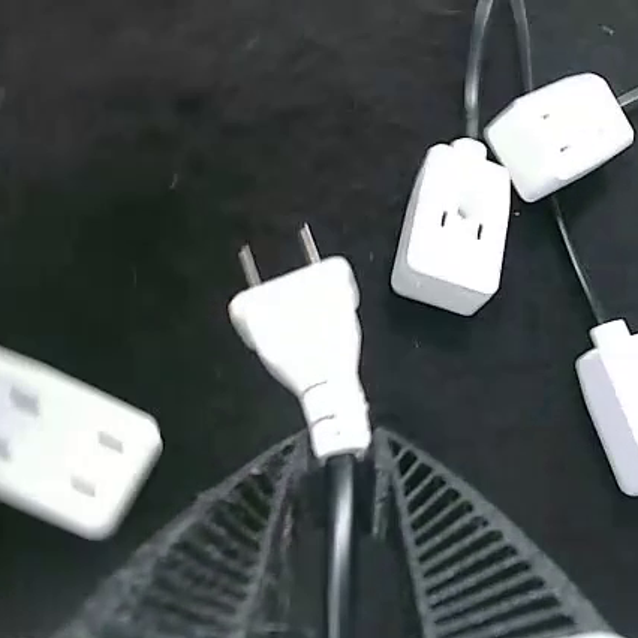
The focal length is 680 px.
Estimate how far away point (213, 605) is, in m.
0.08
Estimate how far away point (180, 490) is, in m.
0.18
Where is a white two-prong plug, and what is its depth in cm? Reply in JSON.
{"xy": [301, 325], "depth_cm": 12.2}
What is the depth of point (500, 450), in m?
0.21
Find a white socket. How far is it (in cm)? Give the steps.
Location: (453, 225)
Opposite edges: (438, 307), (477, 141)
Apparent size = √((477 − 438)² + (307 − 141)²) = 171 px
Physical size ≈ 5.4 cm
Depth = focal length × physical size / apparent size = 680 × 5.4 / 171 = 21.5 cm
